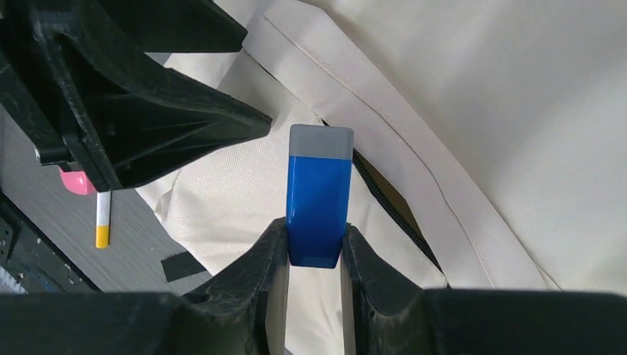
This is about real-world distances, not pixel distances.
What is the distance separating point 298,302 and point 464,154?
5.43 inches

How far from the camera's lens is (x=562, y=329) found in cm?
3.2

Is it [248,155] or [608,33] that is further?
[248,155]

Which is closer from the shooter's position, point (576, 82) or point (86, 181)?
point (576, 82)

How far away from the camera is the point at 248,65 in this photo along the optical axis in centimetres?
20.3

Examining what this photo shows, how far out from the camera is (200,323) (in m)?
0.045

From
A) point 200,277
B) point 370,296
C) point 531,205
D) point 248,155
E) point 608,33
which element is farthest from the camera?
point 200,277

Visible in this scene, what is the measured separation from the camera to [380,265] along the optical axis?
96mm

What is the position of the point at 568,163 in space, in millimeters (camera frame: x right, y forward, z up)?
(118, 168, 6)

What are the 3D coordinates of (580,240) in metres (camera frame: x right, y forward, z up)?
(0.131, 0.177, -0.031)

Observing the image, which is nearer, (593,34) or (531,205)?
(593,34)

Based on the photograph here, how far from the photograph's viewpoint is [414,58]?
183 mm

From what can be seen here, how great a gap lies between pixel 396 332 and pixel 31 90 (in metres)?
0.140

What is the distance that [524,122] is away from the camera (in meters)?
0.172

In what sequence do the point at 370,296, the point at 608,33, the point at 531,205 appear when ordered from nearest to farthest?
1. the point at 370,296
2. the point at 608,33
3. the point at 531,205

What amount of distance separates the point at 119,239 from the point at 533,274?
1.359 ft

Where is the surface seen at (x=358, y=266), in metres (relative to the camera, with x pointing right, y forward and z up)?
(0.012, 0.096, -0.023)

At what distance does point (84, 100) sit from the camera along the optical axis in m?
0.123

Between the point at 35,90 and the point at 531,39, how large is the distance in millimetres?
196

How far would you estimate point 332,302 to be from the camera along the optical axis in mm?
227

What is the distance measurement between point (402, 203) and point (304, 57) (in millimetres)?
88

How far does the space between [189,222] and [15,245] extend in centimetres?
43.5

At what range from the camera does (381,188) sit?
193 millimetres
